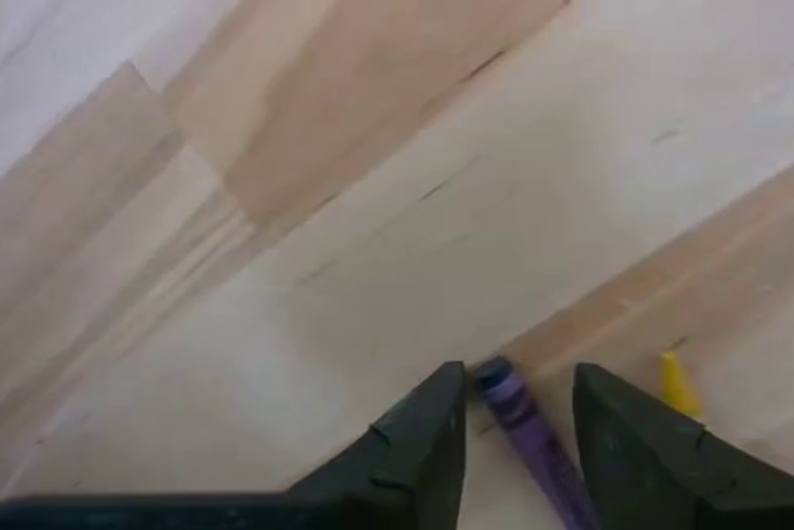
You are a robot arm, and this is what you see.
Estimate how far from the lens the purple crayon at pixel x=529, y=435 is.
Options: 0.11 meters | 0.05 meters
0.11 meters
